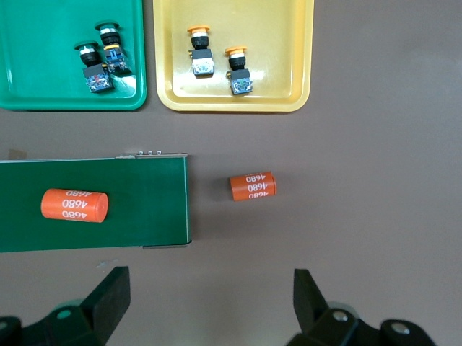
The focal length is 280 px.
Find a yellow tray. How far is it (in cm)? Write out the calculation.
Location: (275, 28)
Opposite edges: (156, 55), (310, 55)
Apparent size = 310 - 156 = 154 px
True size ≈ 26.5 cm
Depth = focal length × true size / apparent size = 280 × 26.5 / 154 = 48.2 cm
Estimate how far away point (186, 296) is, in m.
0.574
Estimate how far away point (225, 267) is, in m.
0.570
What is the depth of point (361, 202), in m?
0.570
